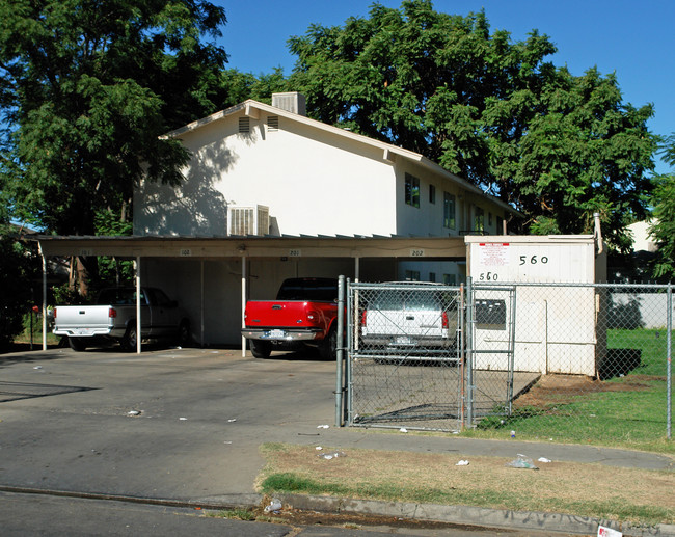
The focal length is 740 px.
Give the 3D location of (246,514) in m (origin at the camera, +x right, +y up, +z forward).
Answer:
(-0.80, -2.17, 6.50)

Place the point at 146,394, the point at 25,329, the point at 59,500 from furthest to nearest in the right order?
the point at 25,329, the point at 146,394, the point at 59,500

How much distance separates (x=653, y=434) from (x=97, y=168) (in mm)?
17594

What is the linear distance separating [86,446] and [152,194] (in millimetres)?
17013

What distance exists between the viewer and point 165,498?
688 centimetres

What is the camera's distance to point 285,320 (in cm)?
1767

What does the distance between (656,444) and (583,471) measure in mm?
1737

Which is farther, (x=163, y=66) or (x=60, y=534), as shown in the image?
(x=163, y=66)

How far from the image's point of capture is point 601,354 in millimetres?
15672

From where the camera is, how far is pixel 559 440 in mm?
8859

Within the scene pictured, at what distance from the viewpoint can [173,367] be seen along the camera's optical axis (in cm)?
1703

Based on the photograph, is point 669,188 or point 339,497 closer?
point 339,497

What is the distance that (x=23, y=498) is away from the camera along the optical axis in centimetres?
691

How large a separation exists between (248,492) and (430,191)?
20.0 meters

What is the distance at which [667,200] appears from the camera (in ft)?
97.8

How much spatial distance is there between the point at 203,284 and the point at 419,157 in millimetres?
7851

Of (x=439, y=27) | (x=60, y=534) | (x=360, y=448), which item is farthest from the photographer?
(x=439, y=27)

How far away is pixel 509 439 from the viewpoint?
8.89 metres

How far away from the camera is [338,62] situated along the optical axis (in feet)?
111

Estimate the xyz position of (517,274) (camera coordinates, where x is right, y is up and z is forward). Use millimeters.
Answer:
(3751, -130, 15352)

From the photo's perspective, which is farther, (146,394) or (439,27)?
(439,27)

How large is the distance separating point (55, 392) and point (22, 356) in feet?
23.5

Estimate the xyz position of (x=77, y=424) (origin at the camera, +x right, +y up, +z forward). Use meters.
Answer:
(-3.53, -2.12, 10.02)
